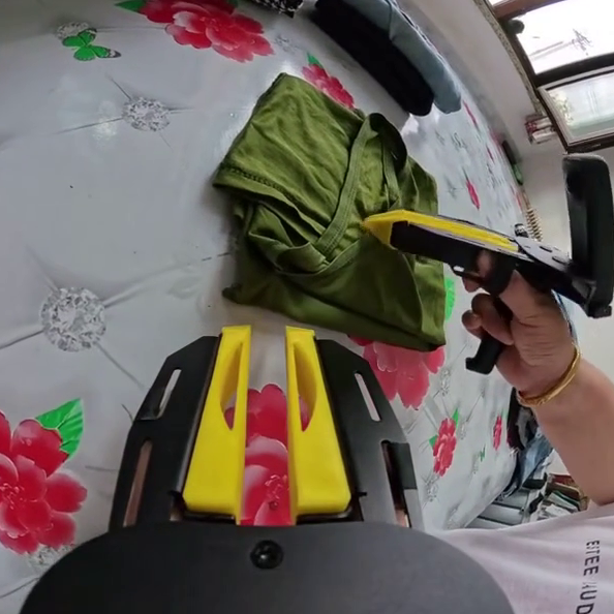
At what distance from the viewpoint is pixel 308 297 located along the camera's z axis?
0.199m

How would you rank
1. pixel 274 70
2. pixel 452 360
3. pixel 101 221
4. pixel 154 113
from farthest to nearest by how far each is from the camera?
pixel 452 360 > pixel 274 70 > pixel 154 113 > pixel 101 221

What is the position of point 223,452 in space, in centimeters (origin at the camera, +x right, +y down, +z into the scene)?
(-2.1, 3.8, 6.7)

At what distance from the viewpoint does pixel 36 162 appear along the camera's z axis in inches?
4.14

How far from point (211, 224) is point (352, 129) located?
0.200 m

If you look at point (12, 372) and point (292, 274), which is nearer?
point (12, 372)

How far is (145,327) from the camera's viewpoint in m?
0.138

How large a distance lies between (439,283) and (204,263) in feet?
0.834

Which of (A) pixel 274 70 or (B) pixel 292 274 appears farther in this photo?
(A) pixel 274 70

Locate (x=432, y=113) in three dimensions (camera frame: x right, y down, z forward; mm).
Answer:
(289, -431, 544)

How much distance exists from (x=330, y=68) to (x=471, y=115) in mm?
1063

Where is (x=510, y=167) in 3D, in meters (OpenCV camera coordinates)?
(1.298, -0.884, 1.493)

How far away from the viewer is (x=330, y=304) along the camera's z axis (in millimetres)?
211

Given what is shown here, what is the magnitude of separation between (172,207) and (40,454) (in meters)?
0.154

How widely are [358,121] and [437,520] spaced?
497 mm

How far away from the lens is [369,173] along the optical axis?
270mm

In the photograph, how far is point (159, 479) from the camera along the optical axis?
57 mm

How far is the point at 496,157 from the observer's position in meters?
1.144

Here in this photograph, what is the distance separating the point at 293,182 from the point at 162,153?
0.094 m

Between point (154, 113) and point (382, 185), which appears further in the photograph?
point (382, 185)

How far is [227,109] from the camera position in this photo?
0.193 m

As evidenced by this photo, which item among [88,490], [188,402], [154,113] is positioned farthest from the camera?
[154,113]

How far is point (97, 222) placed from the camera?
12.7 centimetres
